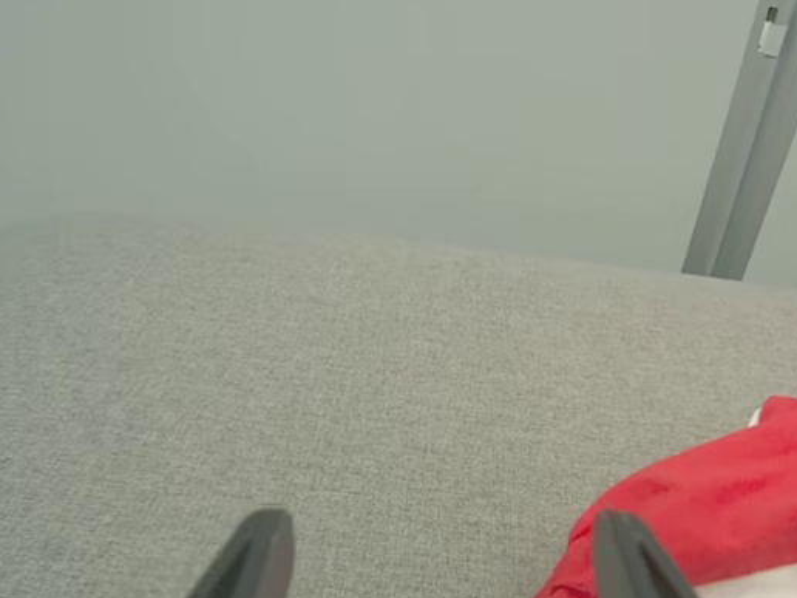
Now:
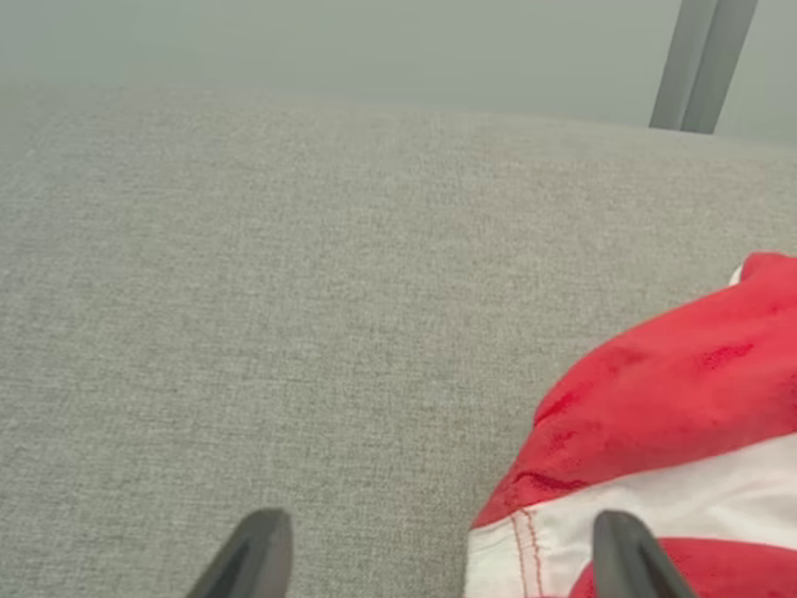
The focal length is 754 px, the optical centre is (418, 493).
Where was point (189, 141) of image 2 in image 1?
[267, 276]
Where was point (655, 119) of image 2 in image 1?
[689, 261]
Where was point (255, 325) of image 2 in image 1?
[321, 442]
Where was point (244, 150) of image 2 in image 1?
[316, 286]
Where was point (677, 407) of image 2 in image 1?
[696, 534]
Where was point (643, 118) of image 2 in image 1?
[677, 259]
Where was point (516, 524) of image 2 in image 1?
out of view
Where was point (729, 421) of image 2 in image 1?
[743, 549]
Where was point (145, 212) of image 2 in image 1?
[228, 338]
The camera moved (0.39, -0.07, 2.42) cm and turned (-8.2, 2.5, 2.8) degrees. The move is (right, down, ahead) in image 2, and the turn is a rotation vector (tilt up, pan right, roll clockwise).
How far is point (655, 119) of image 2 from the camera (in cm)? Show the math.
In image 1: (689, 261)
Lens distortion: small
Without the rotation = (689, 261) rotated by (8.2, -2.5, -2.8) degrees = (652, 128)
Shift in y = 128 - 119 = 9 px, too small to triangulate
Depth by eye ≈ 71.5 cm
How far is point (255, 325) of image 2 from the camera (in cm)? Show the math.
In image 1: (321, 442)
Lens distortion: small
Without the rotation = (321, 442) rotated by (8.2, -2.5, -2.8) degrees = (280, 337)
Shift in x = 280 - 255 = 25 px
Pixels from centre = 280 - 418 = -138 px
Depth = (focal length × move right - pixels from centre × move ahead) / shift = (754 × 0.39 - (-138) × 2.42) / 25 = (294.06 - (-333.96)) / 25 = 628.02 / 25 = 25.1 cm
